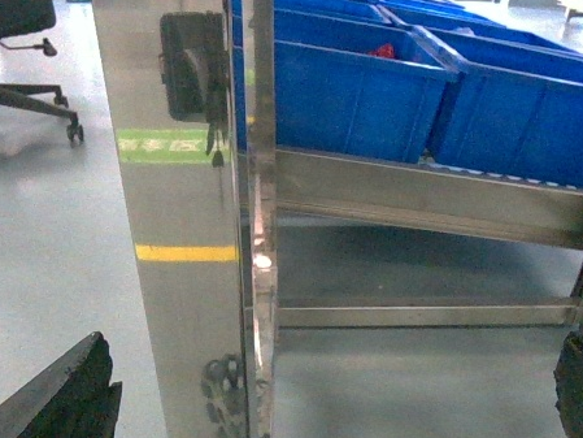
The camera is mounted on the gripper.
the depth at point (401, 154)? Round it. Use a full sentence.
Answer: The depth of point (401, 154) is 88 cm.
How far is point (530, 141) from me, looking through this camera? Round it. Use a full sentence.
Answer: The depth of point (530, 141) is 89 cm.
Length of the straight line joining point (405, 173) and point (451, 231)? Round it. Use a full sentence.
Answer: The direct distance between point (405, 173) and point (451, 231) works out to 15 cm.
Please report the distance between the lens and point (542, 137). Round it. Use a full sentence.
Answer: The depth of point (542, 137) is 88 cm.
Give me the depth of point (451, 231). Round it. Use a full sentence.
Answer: Relative to the camera, point (451, 231) sits at a depth of 91 cm.
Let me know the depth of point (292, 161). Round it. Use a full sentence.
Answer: Looking through the camera, point (292, 161) is about 84 cm away.
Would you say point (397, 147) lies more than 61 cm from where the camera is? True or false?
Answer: true
